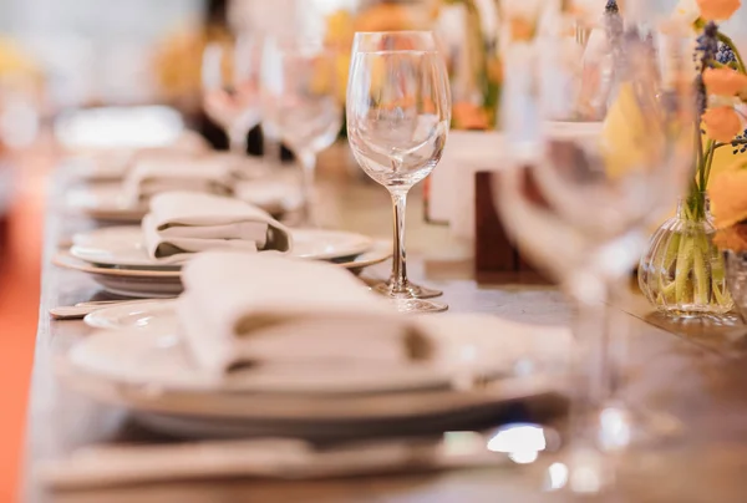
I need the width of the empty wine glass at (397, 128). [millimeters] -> 73
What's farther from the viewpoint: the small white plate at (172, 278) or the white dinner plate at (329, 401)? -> small white plate
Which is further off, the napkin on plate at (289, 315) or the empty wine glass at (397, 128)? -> empty wine glass
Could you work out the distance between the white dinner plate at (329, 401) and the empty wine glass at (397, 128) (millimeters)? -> 395
